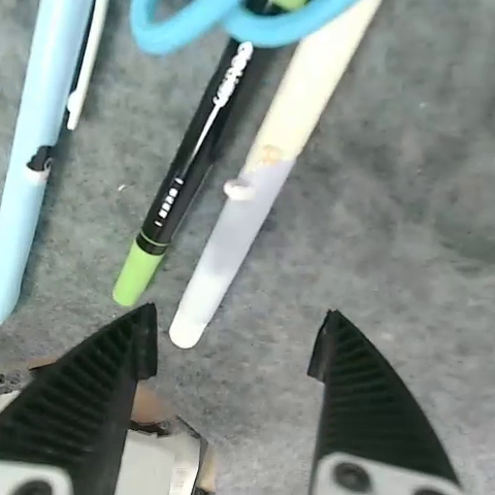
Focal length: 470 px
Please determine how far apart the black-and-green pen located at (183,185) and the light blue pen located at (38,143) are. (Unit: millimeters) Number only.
42
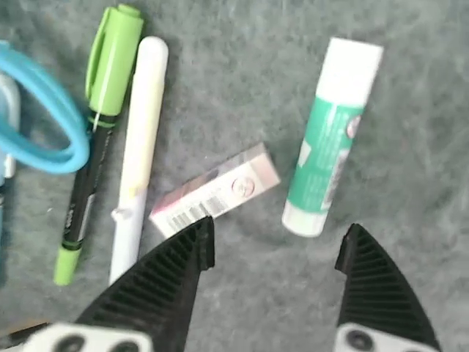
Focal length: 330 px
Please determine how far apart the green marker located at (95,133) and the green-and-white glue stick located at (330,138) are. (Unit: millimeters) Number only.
102
